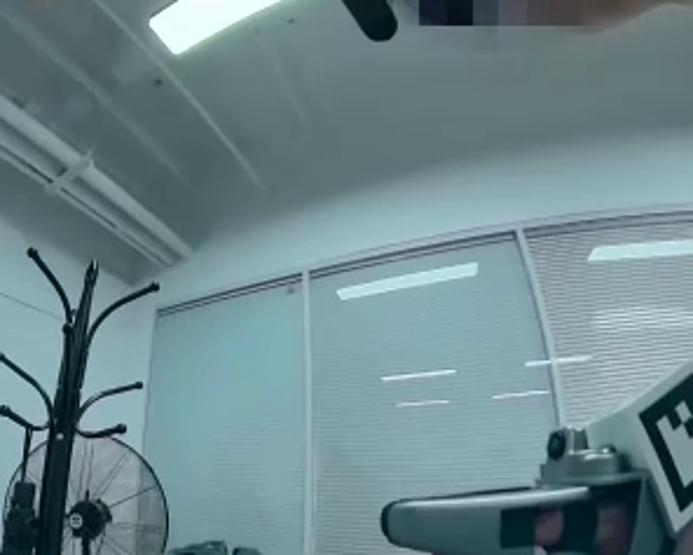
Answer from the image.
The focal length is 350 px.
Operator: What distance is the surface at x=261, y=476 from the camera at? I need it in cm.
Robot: 146.5 centimetres
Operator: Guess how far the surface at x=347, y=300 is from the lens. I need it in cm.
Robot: 184.6 centimetres
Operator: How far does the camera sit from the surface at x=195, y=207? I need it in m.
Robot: 2.558 metres
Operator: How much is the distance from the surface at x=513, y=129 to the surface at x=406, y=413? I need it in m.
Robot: 1.753 metres
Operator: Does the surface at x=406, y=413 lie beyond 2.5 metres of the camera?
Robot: no
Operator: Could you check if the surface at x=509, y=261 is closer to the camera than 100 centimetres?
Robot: no
